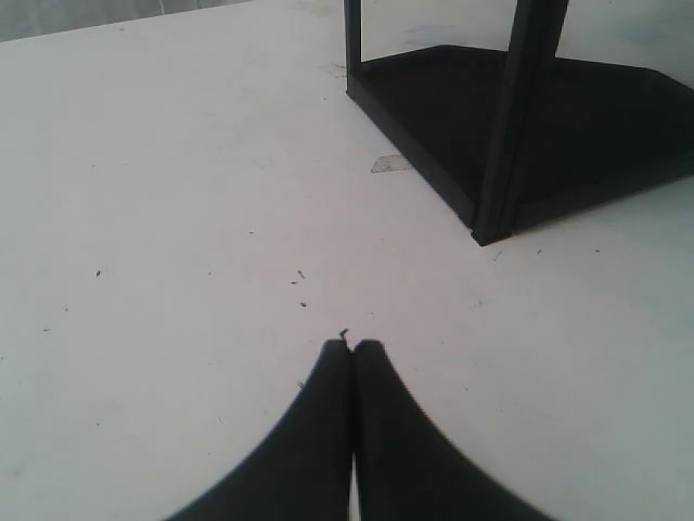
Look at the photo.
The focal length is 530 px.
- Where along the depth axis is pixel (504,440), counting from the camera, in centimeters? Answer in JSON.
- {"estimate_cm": 25.6}
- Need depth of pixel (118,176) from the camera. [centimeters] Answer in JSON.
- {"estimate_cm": 45.0}
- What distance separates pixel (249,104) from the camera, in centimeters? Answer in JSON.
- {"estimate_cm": 54.4}
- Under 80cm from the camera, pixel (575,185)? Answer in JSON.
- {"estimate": true}
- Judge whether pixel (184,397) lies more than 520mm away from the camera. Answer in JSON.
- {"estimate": false}
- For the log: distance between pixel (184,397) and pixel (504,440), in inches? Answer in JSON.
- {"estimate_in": 6.3}
